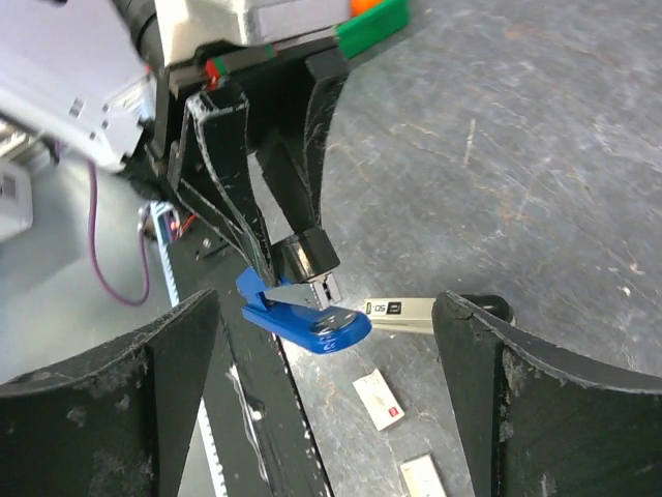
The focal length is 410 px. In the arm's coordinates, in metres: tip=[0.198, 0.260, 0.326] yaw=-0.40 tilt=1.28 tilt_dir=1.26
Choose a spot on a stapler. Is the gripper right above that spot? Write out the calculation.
Stapler: pixel (311, 324)
Going straight down, the gripper lands at: (367, 332)
Gap right in the picture: about -0.035 m
Gap up in the picture: about 0.008 m
Picture right, in the arm's axes = (cos(yaw), sin(yaw)) = (cos(-0.40), sin(-0.40)) = (0.921, -0.389)
Picture up, in the arm's axes = (-sin(yaw), cos(yaw)) = (0.389, 0.921)
Move = gap right * picture right + gap up * picture up = -0.035 * (0.921, -0.389) + 0.008 * (0.389, 0.921) = (-0.029, 0.021) m
Target = tip + move = (0.198, 0.260) + (-0.029, 0.021) = (0.169, 0.281) m
Distance to move = sqrt((-0.029)^2 + 0.021^2) = 0.036 m
Lined up (within 0.02 m)? 0.036 >= 0.02, so no
